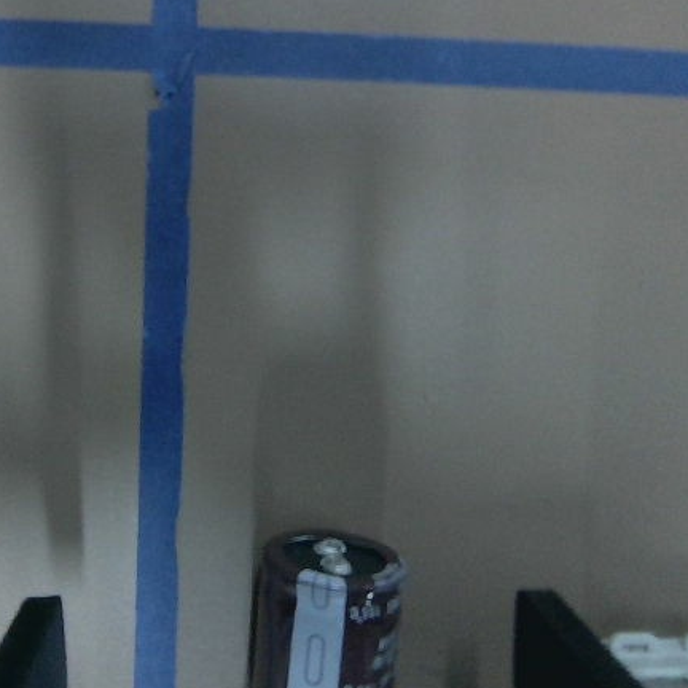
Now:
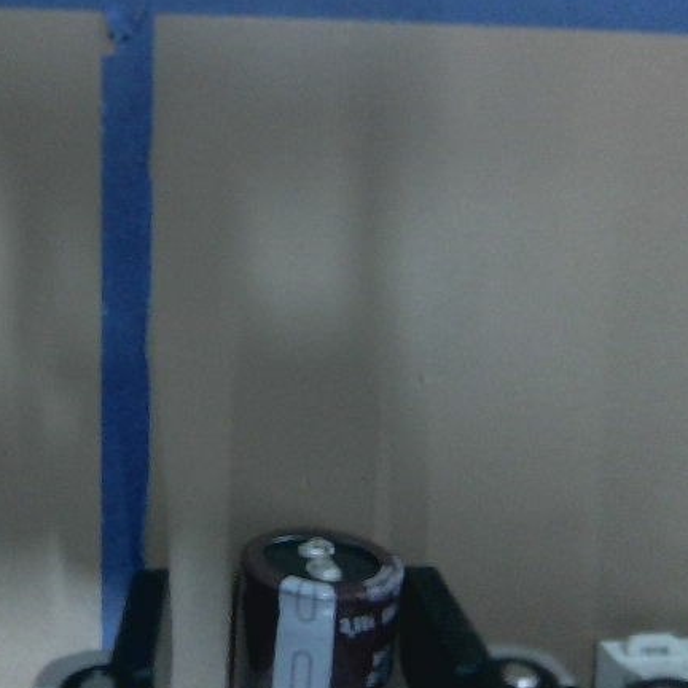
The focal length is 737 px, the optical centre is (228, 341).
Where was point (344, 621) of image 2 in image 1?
[354, 609]
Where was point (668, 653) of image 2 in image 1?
[648, 650]
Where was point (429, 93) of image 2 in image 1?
[435, 144]
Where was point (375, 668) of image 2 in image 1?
[380, 651]
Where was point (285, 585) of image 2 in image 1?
[302, 576]
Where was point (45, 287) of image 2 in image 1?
[93, 311]
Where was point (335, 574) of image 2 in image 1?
[346, 568]
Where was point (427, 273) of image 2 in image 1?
[432, 303]
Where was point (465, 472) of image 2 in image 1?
[465, 481]
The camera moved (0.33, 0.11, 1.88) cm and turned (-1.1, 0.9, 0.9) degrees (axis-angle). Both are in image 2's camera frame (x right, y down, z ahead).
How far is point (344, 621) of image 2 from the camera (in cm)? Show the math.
Same point in image 1: (354, 609)
Lens distortion: small
With the camera's turn undone = (354, 609) rotated by (1.1, -0.9, -0.9) degrees = (345, 591)
Disparity in y = 591 - 621 = -30 px
Pixels from centre = 591 - 341 = 250 px
Depth = (focal length × move down - pixels from centre × move ahead) / disparity = (737 × 0.11 - 250 × 1.88) / (-30) = (81.07 - 470) / (-30) = -388.93 / (-30) = 13.0 cm
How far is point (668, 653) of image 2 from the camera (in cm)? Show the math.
Same point in image 1: (648, 650)
Lens distortion: small
With the camera's turn undone = (648, 650) rotated by (1.1, -0.9, -0.9) degrees = (634, 624)
Disparity in x = 634 - 668 = -34 px
Pixels from centre = 634 - 228 = 406 px
Depth = (focal length × move right - pixels from centre × move ahead) / disparity = (737 × 0.33 - 406 × 1.88) / (-34) = (243.21 - 763.28) / (-34) = -520.07 / (-34) = 15.3 cm
